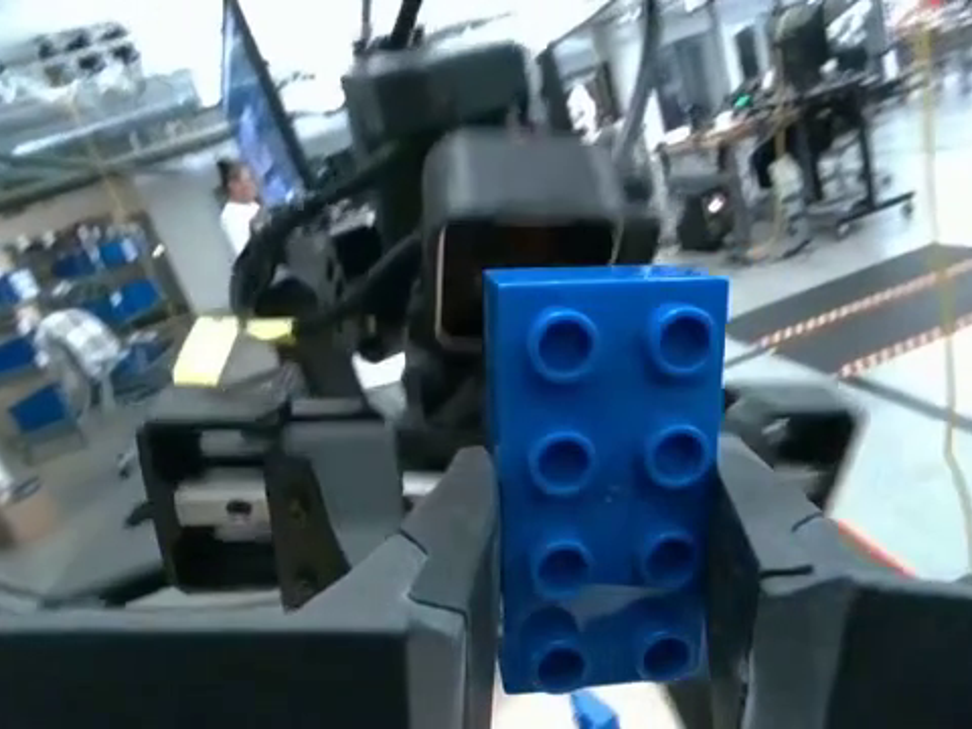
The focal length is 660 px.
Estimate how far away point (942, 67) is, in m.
4.828
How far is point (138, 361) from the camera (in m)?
4.017
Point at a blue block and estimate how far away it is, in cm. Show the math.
Position in the image: (606, 335)
Edges: (499, 479), (713, 479)
Apparent size = 713 - 499 = 214 px
True size ~ 2.8 cm
Distance from the camera = focal length * true size / apparent size = 660 * 2.8 / 214 = 8.6 cm
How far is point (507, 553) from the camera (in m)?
0.089
